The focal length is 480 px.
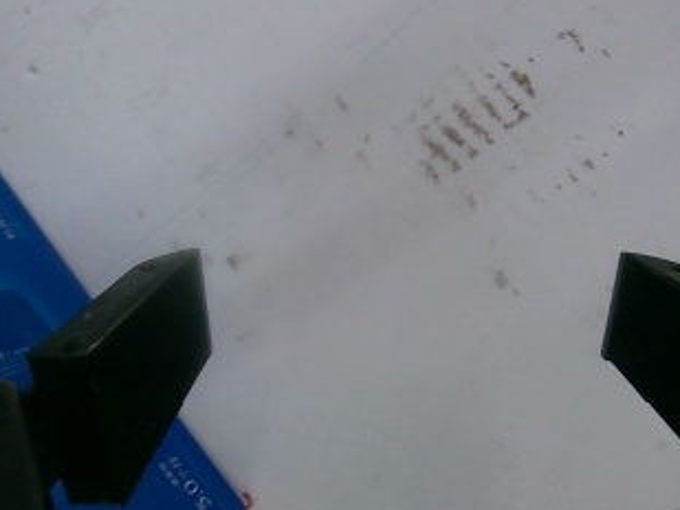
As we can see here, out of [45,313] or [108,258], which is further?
[108,258]

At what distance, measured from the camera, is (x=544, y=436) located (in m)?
0.25

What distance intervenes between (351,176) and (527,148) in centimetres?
9.3

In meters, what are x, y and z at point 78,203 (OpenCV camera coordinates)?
(-0.146, -0.029, 0.272)

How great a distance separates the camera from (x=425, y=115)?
0.820 ft

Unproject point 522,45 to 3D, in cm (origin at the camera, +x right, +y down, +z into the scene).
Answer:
(9.5, -10.9, 24.3)

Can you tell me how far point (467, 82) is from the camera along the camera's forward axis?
0.25m

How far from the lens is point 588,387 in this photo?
24.8cm

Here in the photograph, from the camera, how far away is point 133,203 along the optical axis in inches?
10.57

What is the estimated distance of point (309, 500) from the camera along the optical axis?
0.875 feet

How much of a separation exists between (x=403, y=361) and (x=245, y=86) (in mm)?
171

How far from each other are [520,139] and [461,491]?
0.19 m

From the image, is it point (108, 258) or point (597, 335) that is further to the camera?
point (108, 258)

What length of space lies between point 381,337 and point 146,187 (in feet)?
0.50

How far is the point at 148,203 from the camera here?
0.27 meters

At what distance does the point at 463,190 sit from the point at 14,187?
249mm

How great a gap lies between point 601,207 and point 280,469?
22.4cm

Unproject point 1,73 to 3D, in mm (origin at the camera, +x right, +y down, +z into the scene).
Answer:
(-189, -101, 273)

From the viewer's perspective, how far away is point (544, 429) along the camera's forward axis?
25.2 centimetres

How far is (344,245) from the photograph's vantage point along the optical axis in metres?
0.26
